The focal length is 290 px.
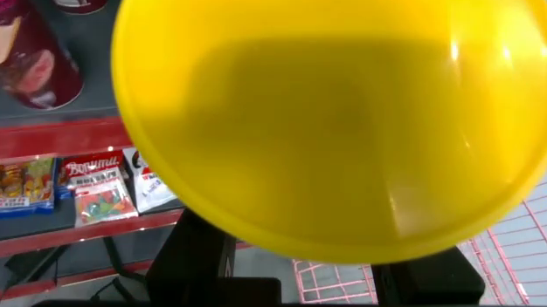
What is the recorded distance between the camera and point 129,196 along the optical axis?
0.661 m

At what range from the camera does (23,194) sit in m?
0.613

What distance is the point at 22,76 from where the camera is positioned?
243 millimetres

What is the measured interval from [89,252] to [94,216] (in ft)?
1.448

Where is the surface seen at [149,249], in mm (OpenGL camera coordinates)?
(-428, -337, -988)

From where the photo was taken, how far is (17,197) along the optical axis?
0.608 metres

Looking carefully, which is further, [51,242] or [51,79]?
[51,242]

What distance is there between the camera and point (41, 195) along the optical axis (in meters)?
0.619

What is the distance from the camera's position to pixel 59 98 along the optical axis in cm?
28.0

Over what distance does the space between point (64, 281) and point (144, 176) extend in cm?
59.9

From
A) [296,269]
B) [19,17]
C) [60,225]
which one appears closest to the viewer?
[19,17]

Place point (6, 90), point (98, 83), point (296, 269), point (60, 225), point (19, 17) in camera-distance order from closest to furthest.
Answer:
point (19, 17), point (6, 90), point (98, 83), point (60, 225), point (296, 269)

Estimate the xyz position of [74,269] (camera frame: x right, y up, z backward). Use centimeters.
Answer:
(-65.8, -38.6, -94.1)

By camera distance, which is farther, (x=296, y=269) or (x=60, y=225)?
(x=296, y=269)

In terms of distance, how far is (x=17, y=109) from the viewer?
284 millimetres

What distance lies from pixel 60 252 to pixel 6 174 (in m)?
0.457

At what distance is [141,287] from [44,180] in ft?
1.832

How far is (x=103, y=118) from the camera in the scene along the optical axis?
0.297m

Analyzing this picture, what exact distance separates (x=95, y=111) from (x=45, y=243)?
530 millimetres

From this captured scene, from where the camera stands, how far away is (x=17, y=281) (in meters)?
0.897

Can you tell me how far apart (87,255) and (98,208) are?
0.452 meters

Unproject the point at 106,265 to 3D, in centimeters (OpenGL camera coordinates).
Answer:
(-56.4, -38.0, -96.0)
